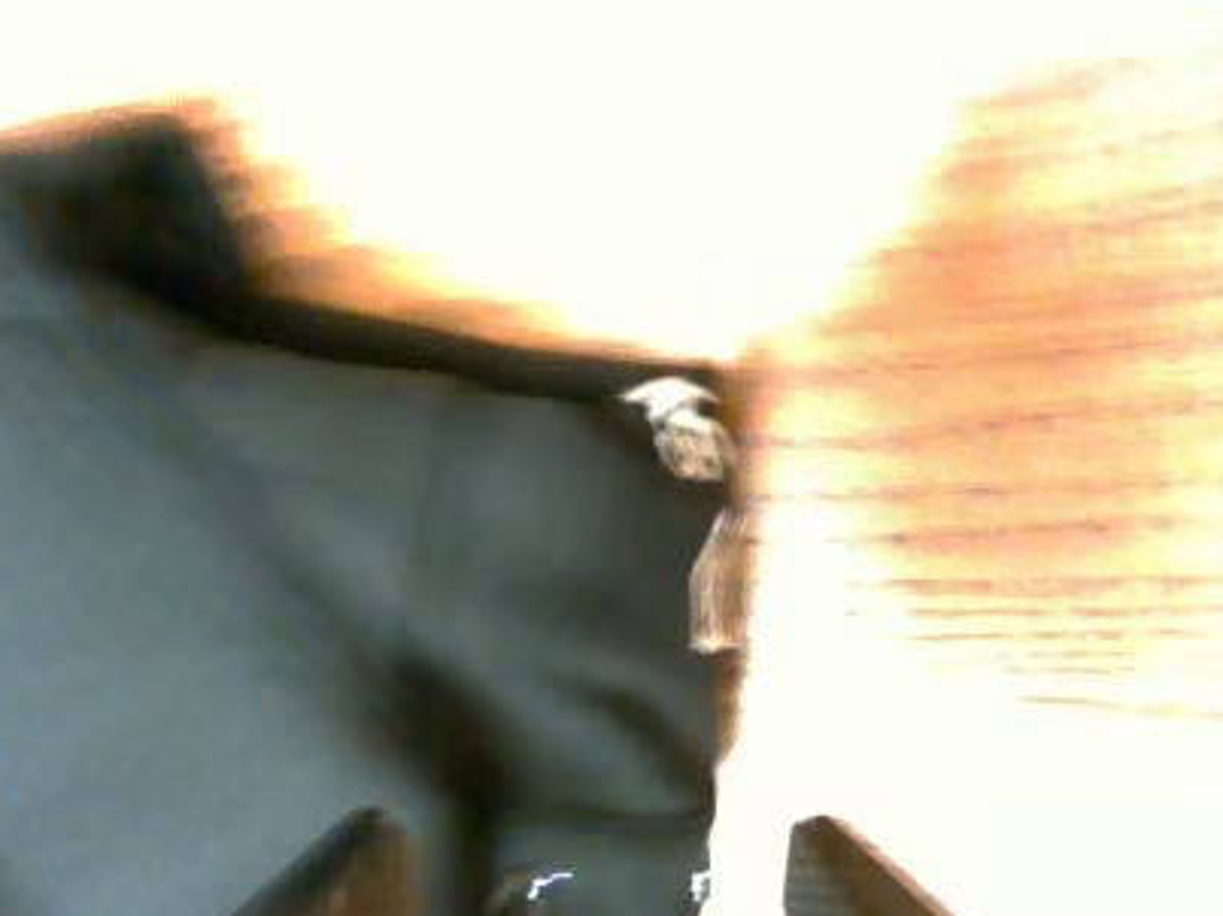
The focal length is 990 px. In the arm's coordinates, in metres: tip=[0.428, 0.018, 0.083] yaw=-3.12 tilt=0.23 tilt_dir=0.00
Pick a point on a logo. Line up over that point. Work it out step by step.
Logo: at (684, 426)
Going straight down, the gripper lands at: (705, 510)
Error right in the image ≈ -0.006 m
Error up in the image ≈ 0.014 m
Image right, in the arm's axes = (cos(yaw), sin(yaw)) = (cos(-3.12), sin(-3.12)) = (-1.000, -0.022)
Image up, in the arm's axes = (-sin(yaw), cos(yaw)) = (0.022, -1.000)
Move = error right × image right + error up × image up = -0.006 × (-1.000, -0.022) + 0.014 × (0.022, -1.000) = (0.006, -0.014) m
Target = tip + move = (0.428, 0.018) + (0.006, -0.014) = (0.434, 0.004) m
Distance to move = √(0.006² + (-0.014)²) = 0.015 m
Already lined up (within 0.02 m)? 0.015 < 0.02, so yes
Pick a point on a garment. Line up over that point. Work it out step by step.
Garment: at (150, 571)
Going straight down, the gripper lands at: (705, 510)
Error right in the image ≈ -0.088 m
Error up in the image ≈ -0.006 m
Image right, in the arm's axes = (cos(yaw), sin(yaw)) = (cos(-3.12), sin(-3.12)) = (-1.000, -0.022)
Image up, in the arm's axes = (-sin(yaw), cos(yaw)) = (0.022, -1.000)
Move = error right × image right + error up × image up = -0.088 × (-1.000, -0.022) + (-0.006) × (0.022, -1.000) = (0.088, 0.008) m
Target = tip + move = (0.428, 0.018) + (0.088, 0.008) = (0.516, 0.026) m
Distance to move = √(0.088² + 0.008²) = 0.088 m
Already lined up (within 0.02 m)? 0.088 ≥ 0.02, so no
